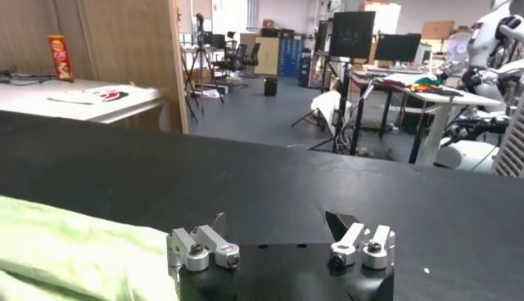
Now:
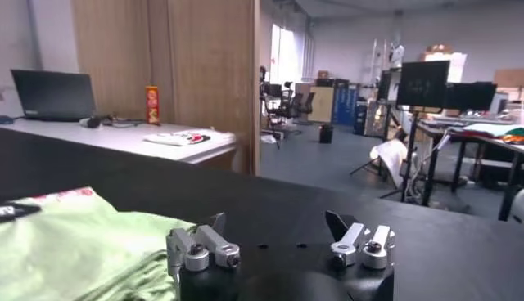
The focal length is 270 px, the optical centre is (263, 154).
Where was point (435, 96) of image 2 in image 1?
[362, 48]
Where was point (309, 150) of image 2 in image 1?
[254, 103]
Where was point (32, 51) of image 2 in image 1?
out of view
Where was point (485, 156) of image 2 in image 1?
[407, 104]
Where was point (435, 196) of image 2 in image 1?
[362, 142]
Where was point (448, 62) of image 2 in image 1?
[374, 12]
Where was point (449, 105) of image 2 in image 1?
[381, 57]
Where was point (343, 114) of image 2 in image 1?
[289, 66]
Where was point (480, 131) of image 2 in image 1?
[395, 80]
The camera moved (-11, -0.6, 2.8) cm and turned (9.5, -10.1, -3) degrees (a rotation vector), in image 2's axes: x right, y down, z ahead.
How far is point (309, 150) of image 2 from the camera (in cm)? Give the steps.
Match in image 1: (254, 103)
Lens distortion: small
With the camera's turn undone = (254, 103) rotated by (-9.5, 10.1, 3) degrees = (303, 149)
Disparity in x = 303 - 309 = -6 px, too small to triangulate
Estimated depth ≈ 458.3 cm
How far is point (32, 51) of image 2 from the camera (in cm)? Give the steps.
Match in image 1: out of view, so can't triangulate
Estimated depth ≈ 289.0 cm
